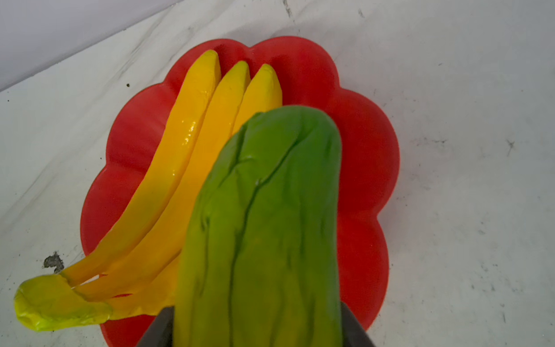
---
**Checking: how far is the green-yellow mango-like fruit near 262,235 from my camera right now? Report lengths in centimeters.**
7.6 centimetres.

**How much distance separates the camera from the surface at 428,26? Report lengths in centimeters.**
26.2 centimetres.

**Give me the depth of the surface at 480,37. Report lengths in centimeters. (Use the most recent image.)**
24.9 centimetres.

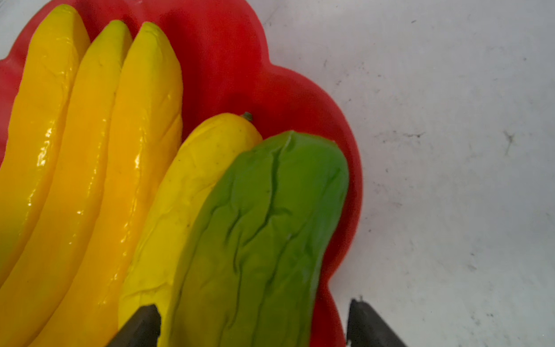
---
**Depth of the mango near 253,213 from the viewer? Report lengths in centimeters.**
9.2 centimetres.

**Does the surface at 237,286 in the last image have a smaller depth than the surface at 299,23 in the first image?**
Yes.

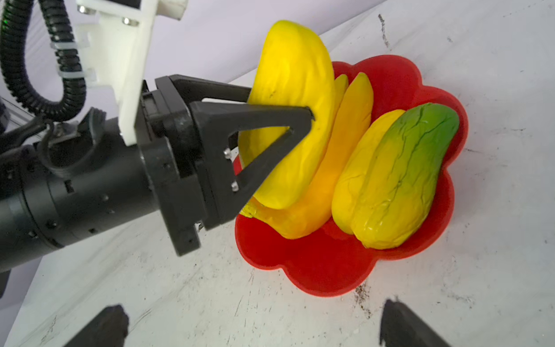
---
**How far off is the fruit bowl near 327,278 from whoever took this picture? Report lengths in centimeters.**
27.3 centimetres.

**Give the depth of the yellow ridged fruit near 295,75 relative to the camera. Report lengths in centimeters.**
18.0 centimetres.

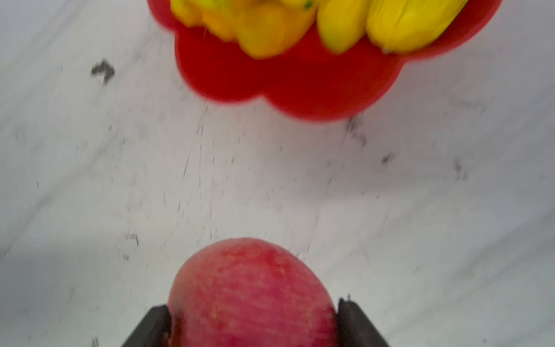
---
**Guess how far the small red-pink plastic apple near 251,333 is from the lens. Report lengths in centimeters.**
8.0 centimetres.

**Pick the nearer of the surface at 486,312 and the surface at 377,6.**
The surface at 377,6.

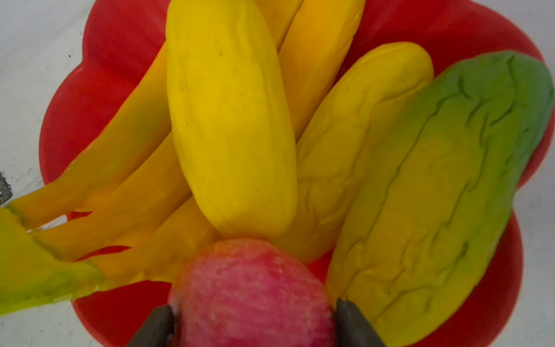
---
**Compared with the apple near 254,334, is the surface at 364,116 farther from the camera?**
Yes.

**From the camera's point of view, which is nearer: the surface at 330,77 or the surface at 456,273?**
The surface at 456,273.

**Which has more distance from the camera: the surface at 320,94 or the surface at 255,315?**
The surface at 320,94.

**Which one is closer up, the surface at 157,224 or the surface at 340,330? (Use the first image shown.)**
The surface at 340,330.

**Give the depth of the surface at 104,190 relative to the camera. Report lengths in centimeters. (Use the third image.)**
14.4 centimetres.

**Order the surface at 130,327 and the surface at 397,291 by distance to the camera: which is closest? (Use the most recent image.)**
The surface at 397,291.

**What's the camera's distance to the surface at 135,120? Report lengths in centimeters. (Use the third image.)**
13.7 centimetres.

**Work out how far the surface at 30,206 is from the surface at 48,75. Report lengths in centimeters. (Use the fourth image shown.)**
13.6 centimetres.

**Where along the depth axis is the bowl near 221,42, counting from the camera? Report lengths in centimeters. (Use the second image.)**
14.9 centimetres.

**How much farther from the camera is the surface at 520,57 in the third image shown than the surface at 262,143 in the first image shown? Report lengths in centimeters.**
22.5 centimetres.

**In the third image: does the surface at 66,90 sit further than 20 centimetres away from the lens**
No.

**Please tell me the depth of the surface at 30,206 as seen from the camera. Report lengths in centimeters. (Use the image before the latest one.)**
29.1 centimetres.

